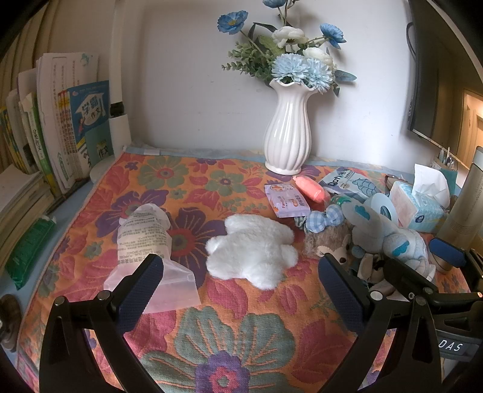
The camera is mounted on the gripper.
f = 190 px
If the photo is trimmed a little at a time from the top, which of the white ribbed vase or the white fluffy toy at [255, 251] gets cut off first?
the white ribbed vase
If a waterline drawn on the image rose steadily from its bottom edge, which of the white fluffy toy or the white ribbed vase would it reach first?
the white fluffy toy
